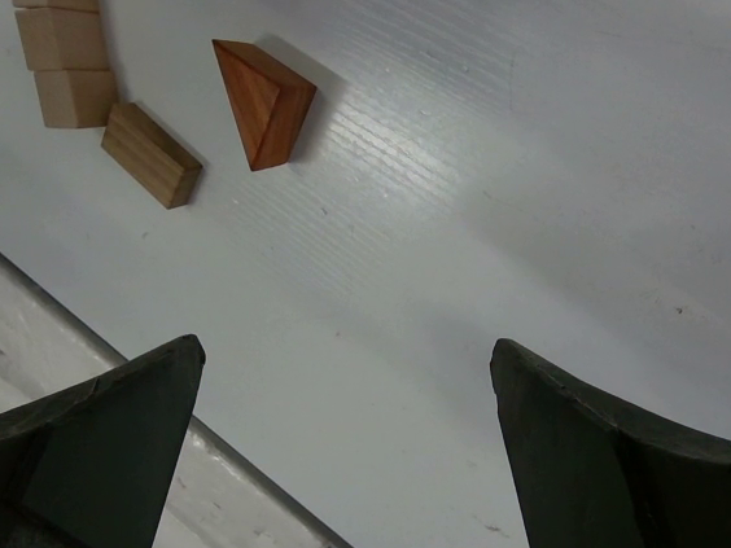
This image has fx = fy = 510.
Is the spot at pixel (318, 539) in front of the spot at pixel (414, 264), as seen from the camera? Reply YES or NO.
NO.
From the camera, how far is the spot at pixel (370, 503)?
About 0.312 m.
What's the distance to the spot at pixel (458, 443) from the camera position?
About 0.269 m.
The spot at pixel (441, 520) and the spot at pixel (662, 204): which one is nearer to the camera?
The spot at pixel (662, 204).
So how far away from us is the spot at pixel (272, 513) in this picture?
About 0.351 m.
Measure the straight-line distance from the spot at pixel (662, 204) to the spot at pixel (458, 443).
About 0.153 m.
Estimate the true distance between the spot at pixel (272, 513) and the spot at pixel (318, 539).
About 0.037 m.
